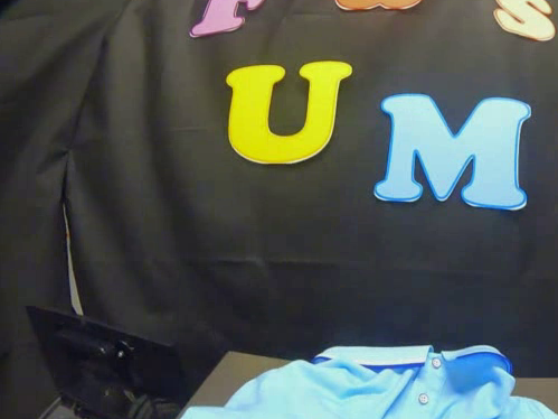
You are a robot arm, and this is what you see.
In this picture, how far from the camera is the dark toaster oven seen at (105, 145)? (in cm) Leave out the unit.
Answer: no dark toaster oven in view
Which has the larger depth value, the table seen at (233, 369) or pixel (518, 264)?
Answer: pixel (518, 264)
